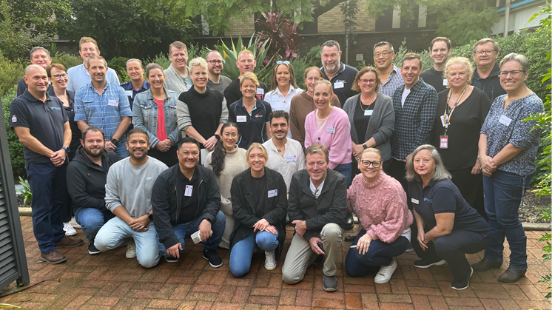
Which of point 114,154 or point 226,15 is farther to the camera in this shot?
point 226,15

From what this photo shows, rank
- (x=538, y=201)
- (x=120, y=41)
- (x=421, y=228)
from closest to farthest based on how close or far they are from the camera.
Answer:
(x=421, y=228) < (x=538, y=201) < (x=120, y=41)

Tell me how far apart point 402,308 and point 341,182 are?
51.6 inches

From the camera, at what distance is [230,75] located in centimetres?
785

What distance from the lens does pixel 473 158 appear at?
4.08 m

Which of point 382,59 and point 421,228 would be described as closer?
point 421,228

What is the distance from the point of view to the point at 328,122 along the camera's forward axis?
4441 mm

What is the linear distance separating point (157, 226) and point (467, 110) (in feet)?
12.0

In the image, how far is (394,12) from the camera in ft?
68.1

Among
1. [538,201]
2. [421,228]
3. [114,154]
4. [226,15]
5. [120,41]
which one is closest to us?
[421,228]

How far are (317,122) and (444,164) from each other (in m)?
1.53

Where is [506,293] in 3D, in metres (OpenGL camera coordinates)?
(2.20, -1.32, -3.52)

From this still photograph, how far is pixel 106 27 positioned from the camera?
18.5m

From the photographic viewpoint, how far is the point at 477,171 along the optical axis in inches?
158

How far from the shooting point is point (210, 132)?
199 inches

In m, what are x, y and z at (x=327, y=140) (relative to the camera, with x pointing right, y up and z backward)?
(0.62, 0.18, -4.45)

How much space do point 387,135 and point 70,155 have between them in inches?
165

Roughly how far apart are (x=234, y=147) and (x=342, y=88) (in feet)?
6.10

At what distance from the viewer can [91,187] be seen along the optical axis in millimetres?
4477

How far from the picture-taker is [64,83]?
509 cm

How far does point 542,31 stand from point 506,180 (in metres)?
2.46

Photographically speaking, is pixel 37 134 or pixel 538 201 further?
pixel 538 201

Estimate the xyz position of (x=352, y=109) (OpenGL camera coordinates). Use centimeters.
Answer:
(97, 57, -467)
